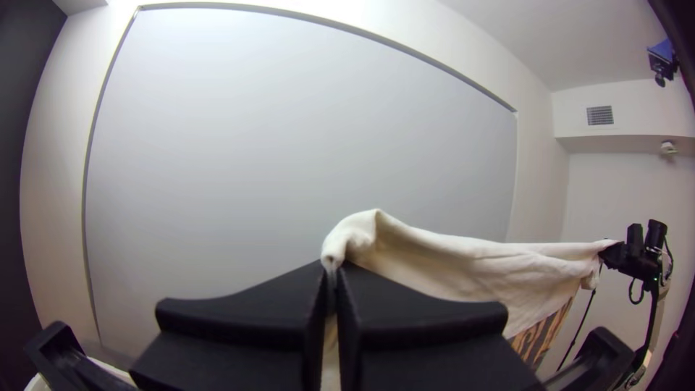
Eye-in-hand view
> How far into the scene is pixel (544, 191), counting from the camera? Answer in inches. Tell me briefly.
Measured from the camera, pixel (544, 191) is 14.3 in away.
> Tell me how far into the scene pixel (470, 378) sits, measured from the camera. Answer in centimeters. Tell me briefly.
Seen from the camera, pixel (470, 378) lies at a depth of 3.0 cm.
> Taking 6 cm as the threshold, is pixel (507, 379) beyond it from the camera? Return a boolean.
False
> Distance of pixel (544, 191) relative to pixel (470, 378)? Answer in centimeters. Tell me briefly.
From pixel (470, 378) to pixel (544, 191) it is 52.7 cm.
